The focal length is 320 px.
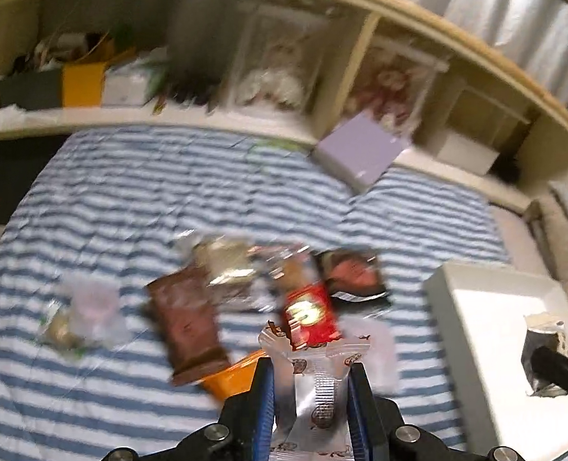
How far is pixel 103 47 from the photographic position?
1.568 ft

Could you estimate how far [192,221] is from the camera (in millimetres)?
358

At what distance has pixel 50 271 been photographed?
264 mm

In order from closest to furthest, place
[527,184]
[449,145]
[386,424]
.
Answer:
[386,424] → [449,145] → [527,184]

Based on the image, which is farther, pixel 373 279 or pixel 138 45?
pixel 138 45

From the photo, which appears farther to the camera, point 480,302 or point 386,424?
point 480,302

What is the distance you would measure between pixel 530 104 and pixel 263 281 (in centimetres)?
92.5

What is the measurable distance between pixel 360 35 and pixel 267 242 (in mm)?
335

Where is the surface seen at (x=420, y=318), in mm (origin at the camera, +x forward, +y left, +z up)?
(360, -162, -101)

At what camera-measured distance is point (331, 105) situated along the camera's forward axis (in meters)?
0.509

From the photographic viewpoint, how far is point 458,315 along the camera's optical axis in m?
0.313

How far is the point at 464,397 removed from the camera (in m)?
0.273

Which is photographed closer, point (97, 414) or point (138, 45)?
point (97, 414)

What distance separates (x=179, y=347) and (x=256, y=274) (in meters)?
0.110

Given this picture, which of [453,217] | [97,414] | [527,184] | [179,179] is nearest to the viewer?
[97,414]

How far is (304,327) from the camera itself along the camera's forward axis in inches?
11.25

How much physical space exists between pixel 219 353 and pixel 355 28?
1.550 feet

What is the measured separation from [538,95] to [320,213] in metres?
0.506

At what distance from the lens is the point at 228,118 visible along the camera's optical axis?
0.544 m

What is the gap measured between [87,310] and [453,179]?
0.663m

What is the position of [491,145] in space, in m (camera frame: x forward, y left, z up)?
(0.675, -0.491, 0.227)

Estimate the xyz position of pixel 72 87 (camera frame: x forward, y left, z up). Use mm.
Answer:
(472, 383, 277)

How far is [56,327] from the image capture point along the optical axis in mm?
218
